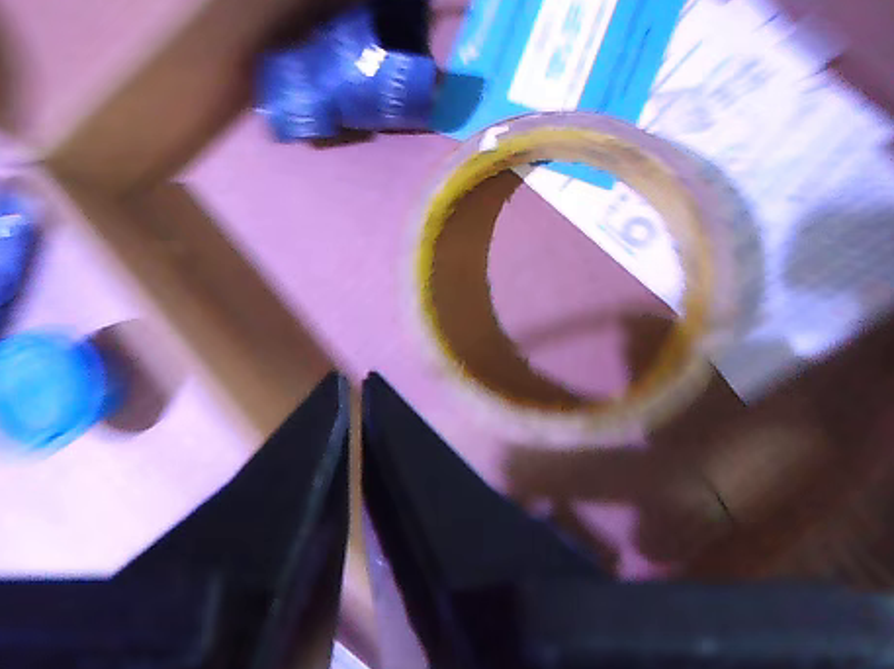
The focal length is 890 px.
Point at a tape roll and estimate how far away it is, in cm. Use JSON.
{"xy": [625, 159], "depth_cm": 25.6}
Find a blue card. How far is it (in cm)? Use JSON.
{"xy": [576, 2], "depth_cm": 29.2}
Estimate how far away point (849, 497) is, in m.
0.221
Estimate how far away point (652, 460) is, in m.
0.270
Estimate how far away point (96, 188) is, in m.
0.286
